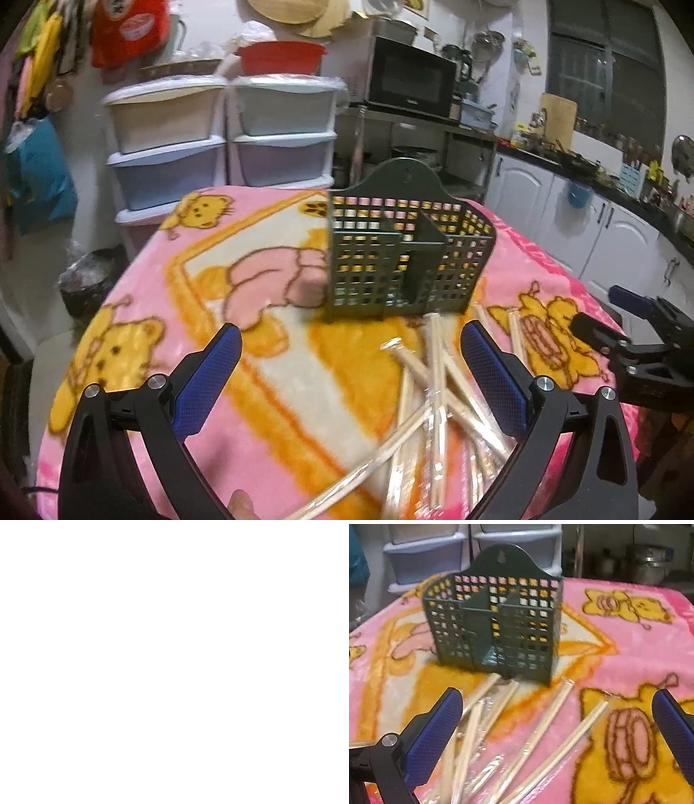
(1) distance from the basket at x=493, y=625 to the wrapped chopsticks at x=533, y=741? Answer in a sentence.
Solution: The wrapped chopsticks at x=533, y=741 lies at a distance from the basket at x=493, y=625 of about 0.140 metres.
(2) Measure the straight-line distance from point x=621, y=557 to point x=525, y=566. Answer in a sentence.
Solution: The distance from point x=621, y=557 to point x=525, y=566 is 1.029 metres.
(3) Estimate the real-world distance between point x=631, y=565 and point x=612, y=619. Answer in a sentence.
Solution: As the crow flies, point x=631, y=565 to point x=612, y=619 is 0.732 metres.
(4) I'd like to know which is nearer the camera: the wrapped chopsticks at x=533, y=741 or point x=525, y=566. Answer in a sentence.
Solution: In this photo, of the wrapped chopsticks at x=533, y=741 and point x=525, y=566, the one closer to the camera is the wrapped chopsticks at x=533, y=741.
